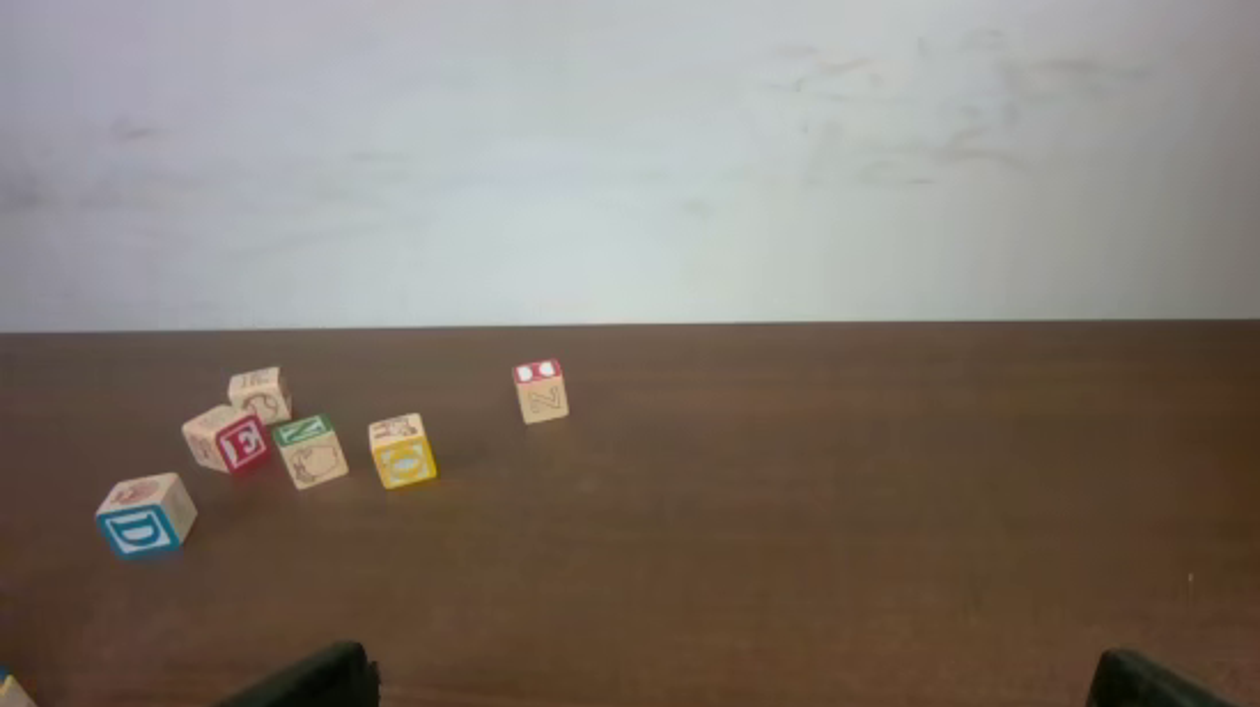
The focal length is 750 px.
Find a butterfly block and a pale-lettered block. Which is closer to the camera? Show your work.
Butterfly block: at (145, 515), depth ≈ 38.7 cm
Pale-lettered block: at (308, 444), depth ≈ 43.6 cm
Compare the depths: 38.7 < 43.6
Answer: butterfly block
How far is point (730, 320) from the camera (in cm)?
63.5
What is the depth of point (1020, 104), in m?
0.531
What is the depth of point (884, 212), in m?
0.578
